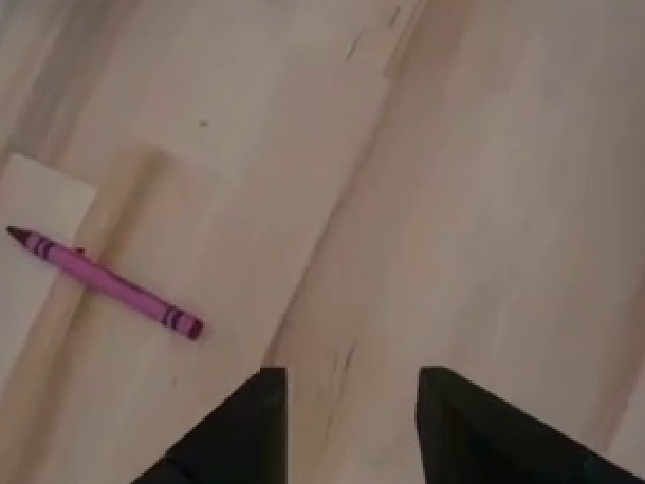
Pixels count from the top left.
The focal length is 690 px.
Prompt: Range to the surface at column 123, row 269?
Response: Approx. 0.281 m.

Prompt: What's the camera depth reading for the surface at column 240, row 1?
Response: Approx. 0.298 m.

Prompt: Need depth of the surface at column 282, row 322 from the camera.
Response: Approx. 0.277 m.

Prompt: Would the surface at column 235, row 231 be more than 0.6 m from the camera in this shot?
Response: No.

Prompt: What is the direct line distance between the surface at column 123, row 269 and the surface at column 235, row 231?
Response: Approx. 0.049 m.

Prompt: Range to the surface at column 576, row 373?
Response: Approx. 0.274 m.

